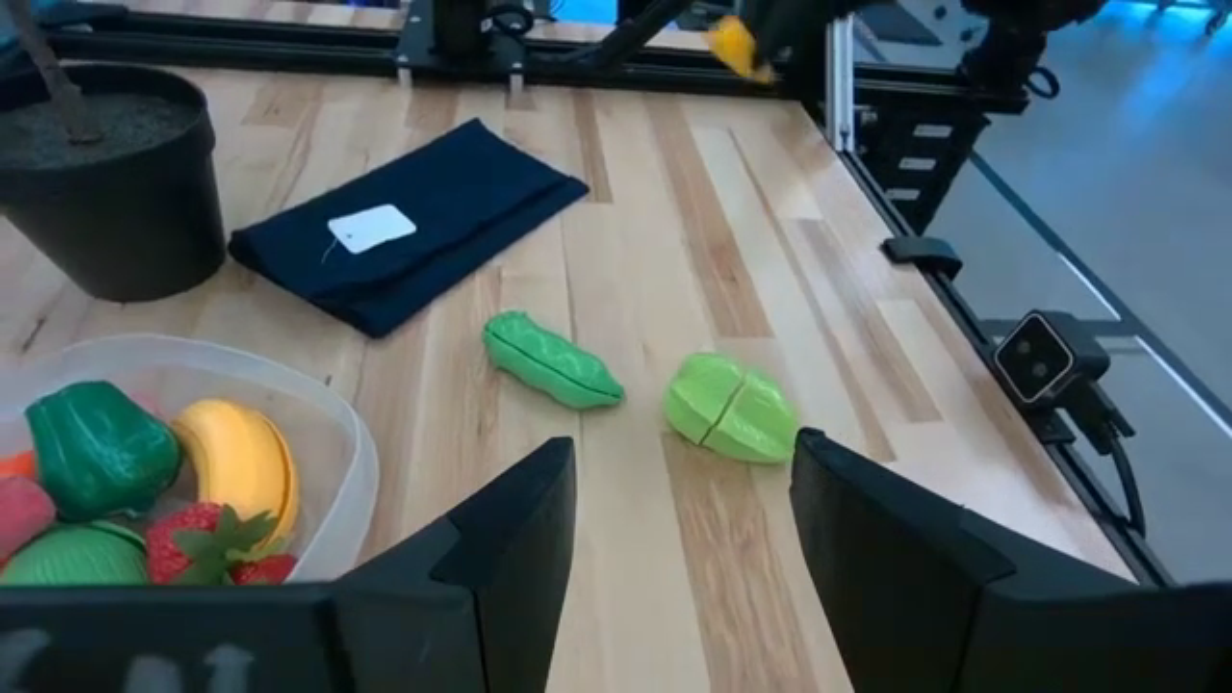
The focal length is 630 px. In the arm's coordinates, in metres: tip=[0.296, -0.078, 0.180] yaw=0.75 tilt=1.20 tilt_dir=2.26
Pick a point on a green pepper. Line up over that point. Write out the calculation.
Green pepper: pixel (97, 447)
Going straight down, the gripper lands: below the image
Error right in the image ≈ -0.202 m
Error up in the image ≈ 0.088 m
Image right, in the arm's axes = (cos(yaw), sin(yaw)) = (cos(0.75), sin(0.75)) = (0.732, 0.682)
Image up, in the arm's axes = (-sin(yaw), cos(yaw)) = (-0.682, 0.732)
Move = error right × image right + error up × image up = -0.202 × (0.732, 0.682) + 0.088 × (-0.682, 0.732) = (-0.208, -0.073) m
New position = tip + move = (0.296, -0.078) + (-0.208, -0.073) = (0.088, -0.151) m
Distance to move = √((-0.208)² + (-0.073)²) = 0.220 m
Already lined up (within 0.02 m)? 0.220 ≥ 0.02, so no
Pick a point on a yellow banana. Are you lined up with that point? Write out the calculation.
Yellow banana: pixel (237, 462)
Going straight down, the gripper lands: below the image
Error right in the image ≈ -0.156 m
Error up in the image ≈ 0.096 m
Image right, in the arm's axes = (cos(yaw), sin(yaw)) = (cos(0.75), sin(0.75)) = (0.732, 0.682)
Image up, in the arm's axes = (-sin(yaw), cos(yaw)) = (-0.682, 0.732)
Move = error right × image right + error up × image up = -0.156 × (0.732, 0.682) + 0.096 × (-0.682, 0.732) = (-0.180, -0.036) m
New position = tip + move = (0.296, -0.078) + (-0.180, -0.036) = (0.116, -0.114) m
Distance to move = √((-0.180)² + (-0.036)²) = 0.184 m
Lined up (within 0.02 m)? 0.184 ≥ 0.02, so no
